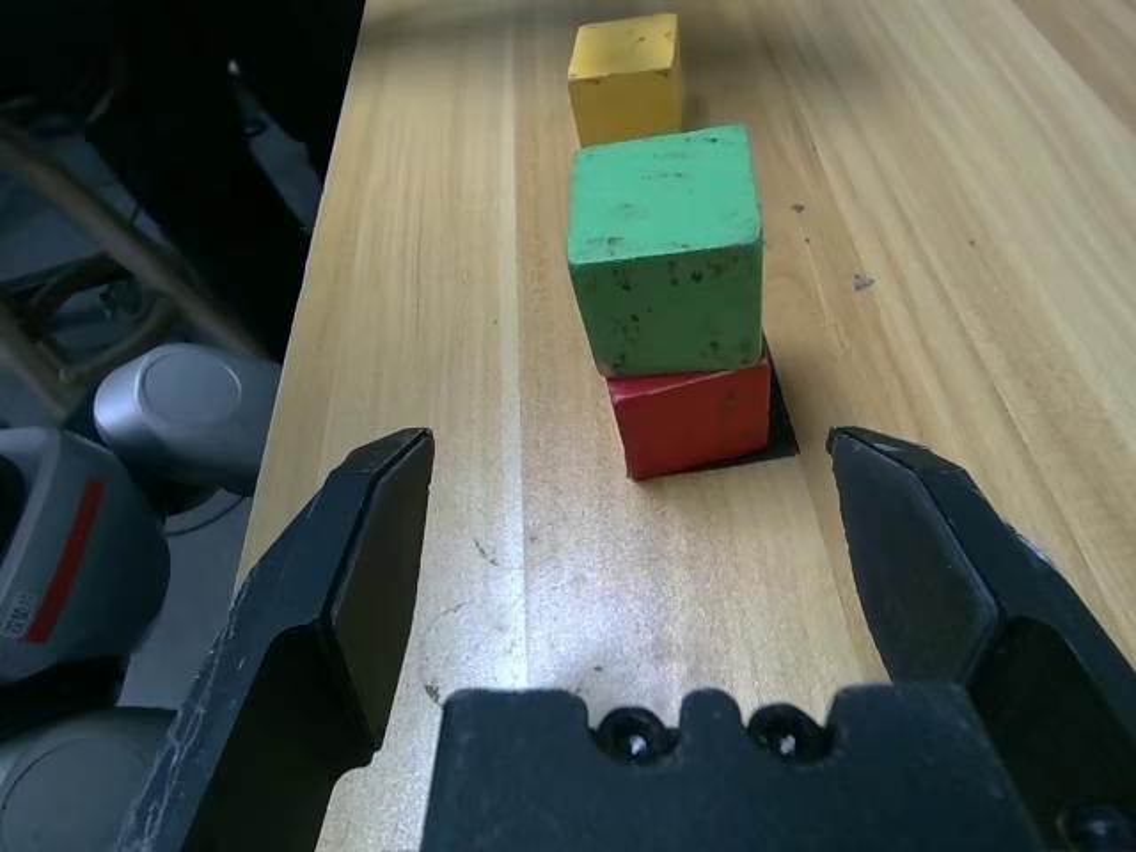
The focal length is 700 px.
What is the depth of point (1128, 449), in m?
0.18
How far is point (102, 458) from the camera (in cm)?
37.6
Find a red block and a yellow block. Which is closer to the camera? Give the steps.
Red block: at (693, 418), depth ≈ 18.2 cm
Yellow block: at (625, 75), depth ≈ 25.7 cm
Compare the depths: 18.2 < 25.7
Closer to the camera: red block
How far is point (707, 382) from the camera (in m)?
0.17
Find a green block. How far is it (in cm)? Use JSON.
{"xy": [666, 249], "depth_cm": 14.1}
